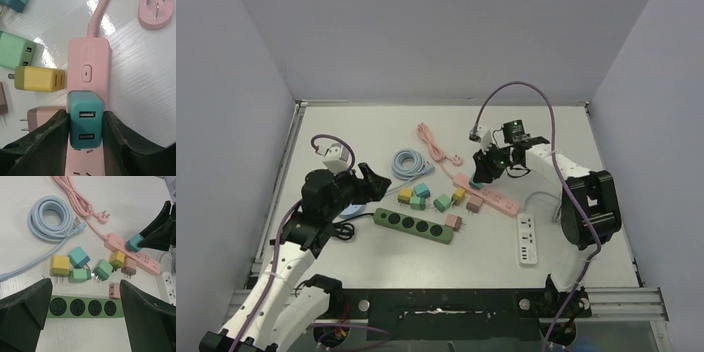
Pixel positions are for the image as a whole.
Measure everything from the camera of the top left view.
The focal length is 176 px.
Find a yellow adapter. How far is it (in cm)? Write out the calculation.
Pixel: (38, 78)
Endpoints: (39, 91), (40, 67)
Apparent size = sqrt((40 - 39)**2 + (91 - 67)**2) = 24 px
True size ~ 2.6 cm
Distance from the camera = focal length * true size / apparent size = 176 * 2.6 / 24 = 19.1 cm
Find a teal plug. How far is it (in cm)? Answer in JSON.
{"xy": [85, 119], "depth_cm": 13.1}
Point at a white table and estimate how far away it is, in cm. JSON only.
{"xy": [169, 75], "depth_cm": 19.4}
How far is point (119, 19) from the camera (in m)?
0.20
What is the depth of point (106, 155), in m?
0.13
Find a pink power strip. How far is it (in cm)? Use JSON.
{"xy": [87, 75], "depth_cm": 18.5}
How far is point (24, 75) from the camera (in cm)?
18.6
